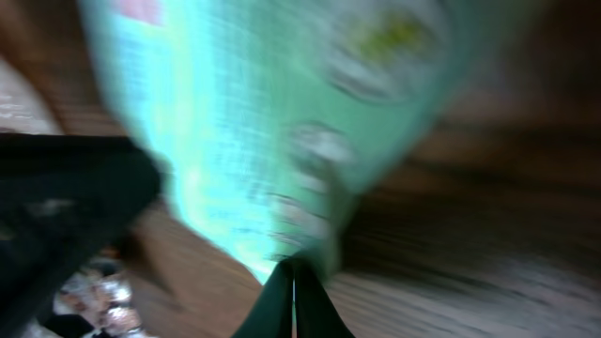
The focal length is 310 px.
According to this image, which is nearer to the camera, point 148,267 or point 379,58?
point 379,58

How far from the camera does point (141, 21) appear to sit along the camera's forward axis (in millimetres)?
93

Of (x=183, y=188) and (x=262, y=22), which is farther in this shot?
(x=183, y=188)

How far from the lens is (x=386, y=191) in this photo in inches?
2.93

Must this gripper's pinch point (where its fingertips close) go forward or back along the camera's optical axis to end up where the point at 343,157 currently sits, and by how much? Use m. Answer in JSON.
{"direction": "back", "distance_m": 0.019}

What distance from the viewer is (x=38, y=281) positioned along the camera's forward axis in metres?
0.083

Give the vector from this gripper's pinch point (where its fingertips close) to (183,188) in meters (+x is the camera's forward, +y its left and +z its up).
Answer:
(0.024, 0.044, 0.027)

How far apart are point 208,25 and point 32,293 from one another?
3.42 inches

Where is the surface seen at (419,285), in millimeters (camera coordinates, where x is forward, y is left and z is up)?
(82, -33, -32)

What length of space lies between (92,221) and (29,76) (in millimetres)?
126

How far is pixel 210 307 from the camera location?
16.8 cm

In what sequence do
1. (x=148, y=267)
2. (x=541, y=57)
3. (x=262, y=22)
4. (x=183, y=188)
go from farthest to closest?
1. (x=148, y=267)
2. (x=183, y=188)
3. (x=262, y=22)
4. (x=541, y=57)

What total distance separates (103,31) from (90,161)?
2.09 inches

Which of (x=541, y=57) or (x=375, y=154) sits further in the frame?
(x=375, y=154)

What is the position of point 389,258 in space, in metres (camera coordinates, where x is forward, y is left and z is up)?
(0.084, -0.025, -0.025)

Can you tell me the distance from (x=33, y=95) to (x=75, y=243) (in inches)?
4.63

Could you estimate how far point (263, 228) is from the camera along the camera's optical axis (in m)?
0.101

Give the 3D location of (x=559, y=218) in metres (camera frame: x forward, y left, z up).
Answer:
(0.057, -0.049, -0.010)

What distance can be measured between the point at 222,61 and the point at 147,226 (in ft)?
0.404

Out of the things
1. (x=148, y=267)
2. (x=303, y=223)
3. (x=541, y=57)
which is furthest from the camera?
(x=148, y=267)

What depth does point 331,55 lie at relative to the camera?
2.56 inches

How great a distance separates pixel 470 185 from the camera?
6.3 centimetres

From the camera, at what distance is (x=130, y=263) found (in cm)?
20.8

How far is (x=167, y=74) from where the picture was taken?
0.318 feet

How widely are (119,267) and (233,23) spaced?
0.172 meters

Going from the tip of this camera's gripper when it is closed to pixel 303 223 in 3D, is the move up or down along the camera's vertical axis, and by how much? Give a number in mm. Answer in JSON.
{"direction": "up", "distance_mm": 18}

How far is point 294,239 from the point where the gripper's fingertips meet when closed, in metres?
0.012
